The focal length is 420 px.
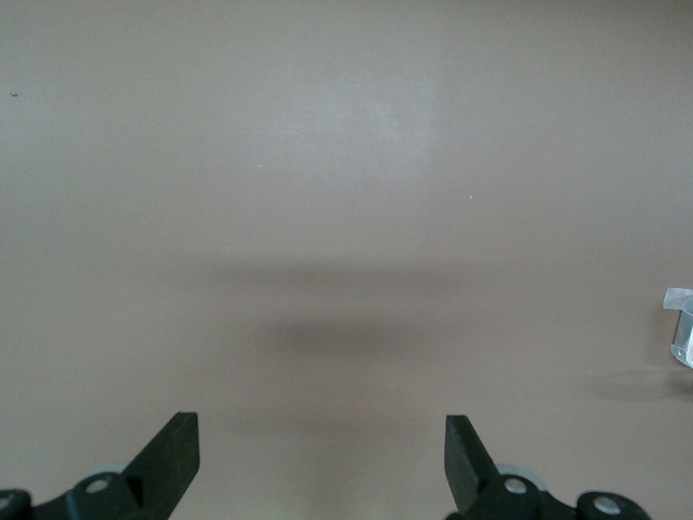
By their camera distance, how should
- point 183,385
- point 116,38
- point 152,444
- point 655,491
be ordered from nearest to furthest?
point 152,444, point 116,38, point 183,385, point 655,491

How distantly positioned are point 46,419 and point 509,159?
73.2 cm

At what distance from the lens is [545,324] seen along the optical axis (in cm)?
57.9

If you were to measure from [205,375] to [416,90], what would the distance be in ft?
1.549

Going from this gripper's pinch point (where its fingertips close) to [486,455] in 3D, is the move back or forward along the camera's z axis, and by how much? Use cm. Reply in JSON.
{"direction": "back", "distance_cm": 4.3}

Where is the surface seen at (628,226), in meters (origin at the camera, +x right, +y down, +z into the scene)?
(0.371, -0.050, 0.554)

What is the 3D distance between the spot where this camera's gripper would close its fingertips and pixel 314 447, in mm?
491

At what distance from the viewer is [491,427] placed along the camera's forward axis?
1.994 feet

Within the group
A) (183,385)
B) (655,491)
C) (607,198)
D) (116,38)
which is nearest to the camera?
(116,38)

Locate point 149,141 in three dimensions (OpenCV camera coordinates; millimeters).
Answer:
(-251, -155, 524)

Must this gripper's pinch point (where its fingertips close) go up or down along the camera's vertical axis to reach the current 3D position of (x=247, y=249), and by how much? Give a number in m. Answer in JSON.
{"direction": "up", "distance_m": 0.082}

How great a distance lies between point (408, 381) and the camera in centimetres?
59.2

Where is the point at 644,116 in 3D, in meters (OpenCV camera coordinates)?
(0.373, -0.188, 0.526)

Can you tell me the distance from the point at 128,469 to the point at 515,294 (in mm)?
538

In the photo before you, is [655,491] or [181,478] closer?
[181,478]

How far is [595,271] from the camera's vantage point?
1.855ft

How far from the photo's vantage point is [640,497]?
0.635 meters

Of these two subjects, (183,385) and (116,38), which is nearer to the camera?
(116,38)

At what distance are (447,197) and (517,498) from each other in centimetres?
47.5

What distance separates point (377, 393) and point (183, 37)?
524mm

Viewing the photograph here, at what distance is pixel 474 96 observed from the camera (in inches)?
20.44

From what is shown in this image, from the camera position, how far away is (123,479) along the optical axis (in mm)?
110

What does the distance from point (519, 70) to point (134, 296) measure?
575 millimetres

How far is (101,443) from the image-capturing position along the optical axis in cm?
60.2

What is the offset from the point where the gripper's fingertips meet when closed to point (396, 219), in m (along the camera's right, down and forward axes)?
(0.071, -0.121, 0.384)

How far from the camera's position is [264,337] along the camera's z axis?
576 mm

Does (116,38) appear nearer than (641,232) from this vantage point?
Yes
